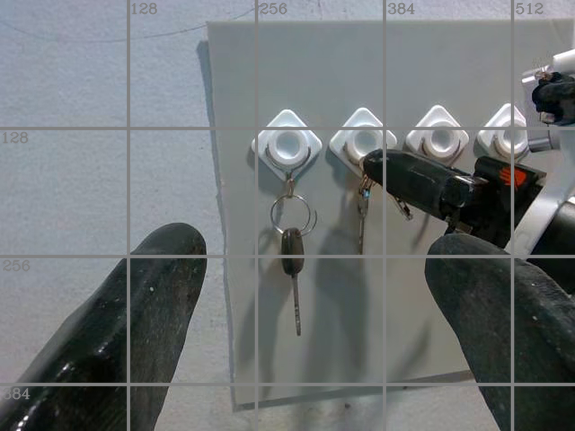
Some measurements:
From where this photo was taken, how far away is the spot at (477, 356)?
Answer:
8.0 cm.
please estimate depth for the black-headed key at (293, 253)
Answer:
It's roughly 24.4 cm from the lens.
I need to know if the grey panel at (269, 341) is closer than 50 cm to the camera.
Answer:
yes
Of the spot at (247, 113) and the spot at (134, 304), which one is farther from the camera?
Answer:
My answer is the spot at (247, 113).
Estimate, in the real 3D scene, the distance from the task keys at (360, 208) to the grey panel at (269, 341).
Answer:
Straight line: 12.1 cm.
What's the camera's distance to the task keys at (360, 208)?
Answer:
Roughly 27.3 cm.
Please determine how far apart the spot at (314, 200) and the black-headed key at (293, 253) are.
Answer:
That's roughly 4.5 cm.
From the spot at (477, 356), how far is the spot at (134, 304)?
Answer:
Around 7.2 cm.
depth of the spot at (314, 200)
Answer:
The spot at (314, 200) sits about 26.7 cm away.
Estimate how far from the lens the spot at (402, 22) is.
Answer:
Maybe 26.7 cm.
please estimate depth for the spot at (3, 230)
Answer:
The camera is 23.9 cm from the spot at (3, 230).
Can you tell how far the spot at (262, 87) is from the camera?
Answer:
25.4 cm, roughly.
